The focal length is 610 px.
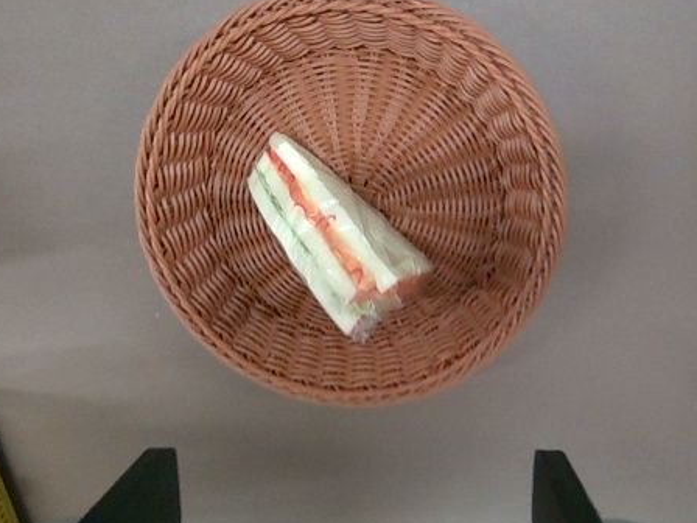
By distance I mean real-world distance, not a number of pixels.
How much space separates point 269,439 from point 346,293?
0.240 metres

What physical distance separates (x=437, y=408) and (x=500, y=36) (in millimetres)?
303

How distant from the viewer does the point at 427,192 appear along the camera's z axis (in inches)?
17.36

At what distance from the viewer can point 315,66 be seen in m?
0.425

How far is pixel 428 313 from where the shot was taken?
47.3 cm

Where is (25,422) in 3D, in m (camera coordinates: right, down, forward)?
(-0.282, 0.142, 0.556)

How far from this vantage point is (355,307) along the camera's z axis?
35.5cm

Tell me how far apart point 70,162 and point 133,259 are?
0.279 ft

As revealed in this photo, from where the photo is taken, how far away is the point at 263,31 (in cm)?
38.7

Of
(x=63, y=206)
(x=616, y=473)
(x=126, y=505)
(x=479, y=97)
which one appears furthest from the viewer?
(x=616, y=473)

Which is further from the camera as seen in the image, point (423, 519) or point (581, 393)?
point (423, 519)

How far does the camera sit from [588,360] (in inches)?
19.21

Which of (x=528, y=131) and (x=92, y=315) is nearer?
(x=528, y=131)

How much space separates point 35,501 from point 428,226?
449 mm

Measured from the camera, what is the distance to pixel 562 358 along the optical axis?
49.0 centimetres

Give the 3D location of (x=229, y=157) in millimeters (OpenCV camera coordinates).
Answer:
(-86, -76, 451)

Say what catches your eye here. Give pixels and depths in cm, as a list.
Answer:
- basket (201,181): 45.6 cm

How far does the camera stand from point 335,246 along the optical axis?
371mm
